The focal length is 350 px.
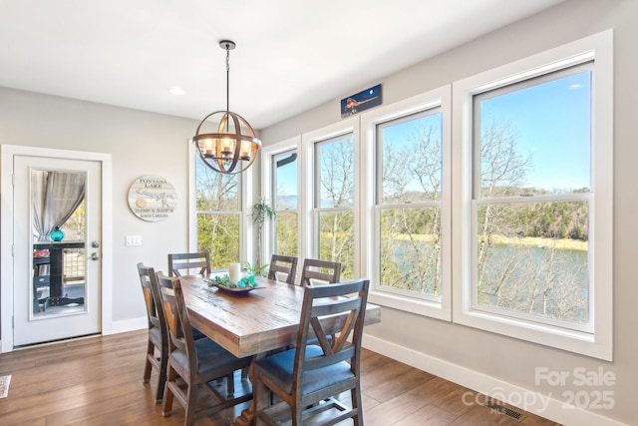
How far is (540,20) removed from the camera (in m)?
2.43

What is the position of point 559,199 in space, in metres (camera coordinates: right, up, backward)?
(1.66, 0.10, -2.42)

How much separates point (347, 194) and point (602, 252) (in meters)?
2.49

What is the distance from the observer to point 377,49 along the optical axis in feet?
9.74

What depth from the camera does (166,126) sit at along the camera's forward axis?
4.72 metres

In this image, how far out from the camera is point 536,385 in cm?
242

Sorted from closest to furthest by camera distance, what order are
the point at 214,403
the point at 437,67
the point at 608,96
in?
1. the point at 608,96
2. the point at 214,403
3. the point at 437,67

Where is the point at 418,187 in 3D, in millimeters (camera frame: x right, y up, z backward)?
(954, 249, -3371)

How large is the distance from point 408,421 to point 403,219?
1772 millimetres

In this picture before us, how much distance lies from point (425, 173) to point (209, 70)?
2282mm

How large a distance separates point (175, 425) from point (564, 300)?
273 cm

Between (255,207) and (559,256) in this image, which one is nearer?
(559,256)

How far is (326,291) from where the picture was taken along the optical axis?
1.76 metres

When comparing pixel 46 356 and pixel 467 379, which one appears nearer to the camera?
pixel 467 379

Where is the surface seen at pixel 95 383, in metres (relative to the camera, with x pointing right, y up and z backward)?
(-1.85, -1.41, -2.90)

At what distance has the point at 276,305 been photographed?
2295 millimetres

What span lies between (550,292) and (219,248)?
13.5 feet

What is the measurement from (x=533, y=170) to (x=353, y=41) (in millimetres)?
1712

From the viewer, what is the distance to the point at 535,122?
2602mm

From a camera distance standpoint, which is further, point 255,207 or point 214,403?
point 255,207

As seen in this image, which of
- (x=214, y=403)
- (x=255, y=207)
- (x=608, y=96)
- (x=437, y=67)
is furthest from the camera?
(x=255, y=207)

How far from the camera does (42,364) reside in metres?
3.31

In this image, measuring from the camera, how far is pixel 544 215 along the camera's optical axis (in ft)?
8.28
